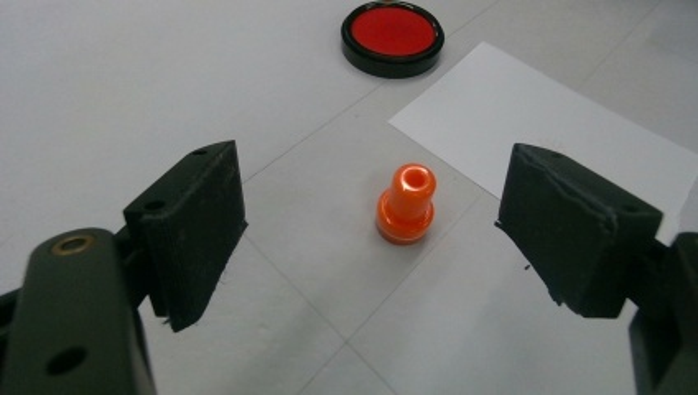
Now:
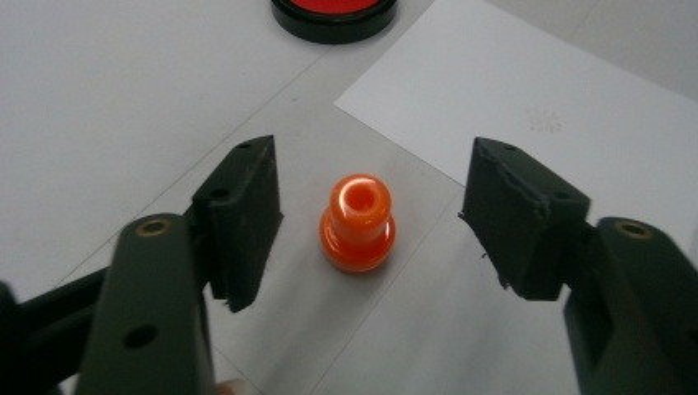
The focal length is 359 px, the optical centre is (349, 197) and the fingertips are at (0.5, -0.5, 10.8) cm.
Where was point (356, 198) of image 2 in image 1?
[412, 178]
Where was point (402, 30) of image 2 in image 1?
[443, 72]
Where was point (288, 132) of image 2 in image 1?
[352, 139]
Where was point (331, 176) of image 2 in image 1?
[385, 174]
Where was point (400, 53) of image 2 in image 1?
[441, 89]
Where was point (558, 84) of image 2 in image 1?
[567, 123]
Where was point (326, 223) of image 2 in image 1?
[384, 199]
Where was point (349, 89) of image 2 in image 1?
[400, 112]
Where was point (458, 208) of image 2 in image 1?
[492, 215]
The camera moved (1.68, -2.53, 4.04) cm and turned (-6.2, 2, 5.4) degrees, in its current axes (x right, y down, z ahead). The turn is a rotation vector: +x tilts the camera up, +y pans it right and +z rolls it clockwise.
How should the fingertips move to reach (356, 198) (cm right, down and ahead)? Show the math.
Match in image 1: (412, 178)
Lens distortion: small
Without the rotation = (412, 178) rotated by (6.2, -2, -5.4) degrees = (396, 134)
Shift in y = 134 − 198 = -64 px
Pixels from centre = 134 − 197 = -63 px
Depth = (focal length × move down − pixels from centre × move ahead) / shift = (359 × (-2.53) − (-63) × 4.04) / (-64) = (-908.27 − (-254.52)) / (-64) = -653.75 / (-64) = 10.2 cm
Right of the camera = (x − centre x) × depth / focal length = (356 − 349) × 10.2 / 359 = 0.2 cm
Down from the camera = (y − centre y) × depth / focal length = (198 − 197) × 10.2 / 359 = 0.0 cm
Offset = (right, down, depth) − fingertips = (0.2, 0.0, 10.2) − (0.5, -0.5, 10.8) = (-0.3, 0.5, -0.6) cm
Between the fingers? yes
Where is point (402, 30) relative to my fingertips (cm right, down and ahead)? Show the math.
Match in image 1: (443, 72)
Lens distortion: small
Without the rotation = (443, 72) rotated by (6.2, -2, -5.4) degrees = (419, 20)
Shift in x = 419 − 402 = 17 px
Pixels from centre = 419 − 349 = 70 px
Depth = (focal length × move right − pixels from centre × move ahead) / shift = (359 × 1.68 − 70 × 4.04) / 17 = (603.12 − 282.8) / 17 = 320.32 / 17 = 18.8 cm
Right of the camera = (x − centre x) × depth / focal length = (402 − 349) × 18.8 / 359 = 2.8 cm
Down from the camera = (y − centre y) × depth / focal length = (30 − 197) × 18.8 / 359 = -8.7 cm
Offset = (right, down, depth) − fingertips = (2.8, -8.7, 18.8) − (0.5, -0.5, 10.8) = (2.3, -8.2, 8.0) cm
Between the fingers? no
